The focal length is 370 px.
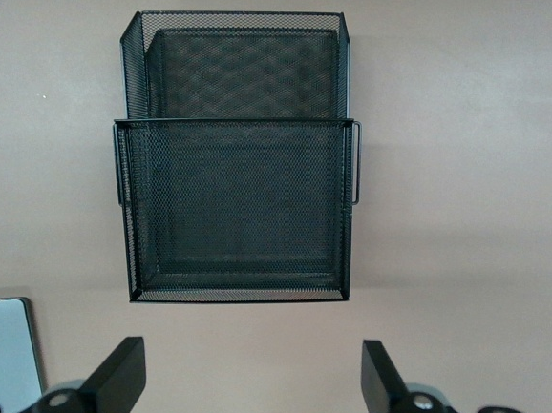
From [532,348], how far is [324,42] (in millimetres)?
580

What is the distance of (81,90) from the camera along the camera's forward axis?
0.52 m

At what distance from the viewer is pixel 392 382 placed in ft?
0.38

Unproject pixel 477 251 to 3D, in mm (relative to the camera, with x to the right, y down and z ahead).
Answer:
(309, 69, 559)

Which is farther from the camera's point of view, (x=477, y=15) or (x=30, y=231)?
(x=30, y=231)

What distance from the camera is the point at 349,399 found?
0.60 metres

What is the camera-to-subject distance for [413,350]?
583 millimetres

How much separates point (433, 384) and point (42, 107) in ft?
2.41

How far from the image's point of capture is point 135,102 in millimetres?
429

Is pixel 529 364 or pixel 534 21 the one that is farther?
pixel 529 364

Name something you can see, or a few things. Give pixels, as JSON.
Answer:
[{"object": "black wire mesh basket", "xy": [236, 175]}]

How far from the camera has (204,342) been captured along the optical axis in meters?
0.58

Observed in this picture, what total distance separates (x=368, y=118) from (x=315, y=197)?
136 millimetres

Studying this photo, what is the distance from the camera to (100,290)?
1.862 feet

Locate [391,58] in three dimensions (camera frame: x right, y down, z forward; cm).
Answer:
(16.1, -20.8, 51.8)

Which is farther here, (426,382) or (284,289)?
(426,382)

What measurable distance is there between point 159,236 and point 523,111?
550mm

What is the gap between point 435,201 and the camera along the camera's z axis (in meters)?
0.55
